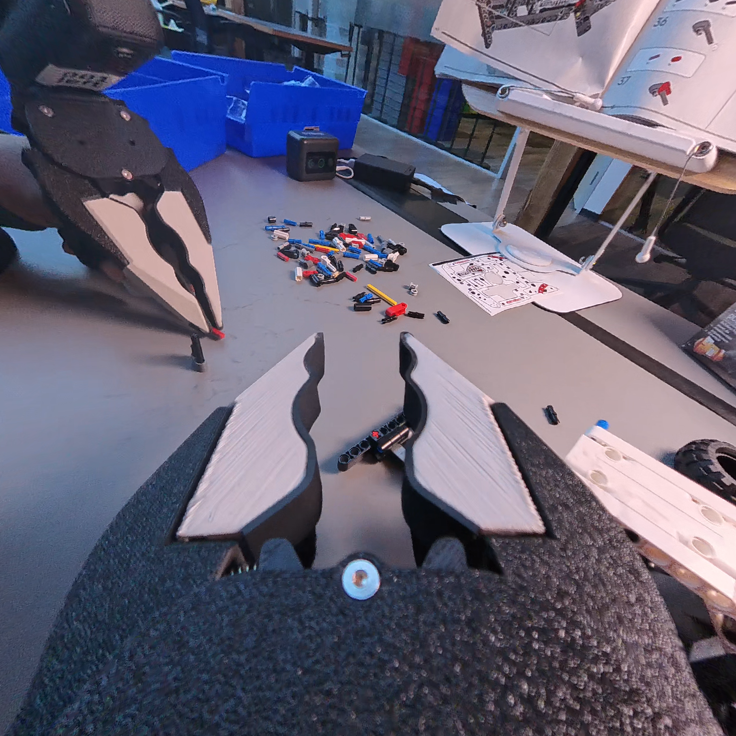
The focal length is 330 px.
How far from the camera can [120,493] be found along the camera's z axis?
164 mm

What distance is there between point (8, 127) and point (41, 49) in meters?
0.39

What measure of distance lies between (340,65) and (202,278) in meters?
6.38

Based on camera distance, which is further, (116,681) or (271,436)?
(271,436)

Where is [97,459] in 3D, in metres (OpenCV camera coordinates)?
(-0.145, 0.049, 0.174)

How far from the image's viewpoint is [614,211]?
10.699ft

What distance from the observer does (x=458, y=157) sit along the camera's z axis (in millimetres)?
4061

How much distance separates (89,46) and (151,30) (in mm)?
30

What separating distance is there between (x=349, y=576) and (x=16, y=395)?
24.6 cm

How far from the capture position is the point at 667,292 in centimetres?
183.3

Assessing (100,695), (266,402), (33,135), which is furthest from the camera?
(33,135)

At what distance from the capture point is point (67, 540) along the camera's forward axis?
147 millimetres

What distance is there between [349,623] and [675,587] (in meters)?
0.20

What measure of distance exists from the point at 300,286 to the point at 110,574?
29.2cm

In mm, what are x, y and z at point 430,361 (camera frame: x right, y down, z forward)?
(22, -3, 114)

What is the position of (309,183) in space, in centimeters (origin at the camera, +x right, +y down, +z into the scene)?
(-9.4, -29.9, 52.7)

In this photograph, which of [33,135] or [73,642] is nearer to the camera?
[73,642]

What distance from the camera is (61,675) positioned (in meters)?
0.04

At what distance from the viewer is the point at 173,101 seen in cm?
39.2

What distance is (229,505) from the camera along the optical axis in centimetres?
6.6

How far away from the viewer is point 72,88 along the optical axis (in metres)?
0.20

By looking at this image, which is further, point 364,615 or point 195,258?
point 195,258

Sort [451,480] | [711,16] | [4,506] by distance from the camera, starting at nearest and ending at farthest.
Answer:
1. [451,480]
2. [4,506]
3. [711,16]
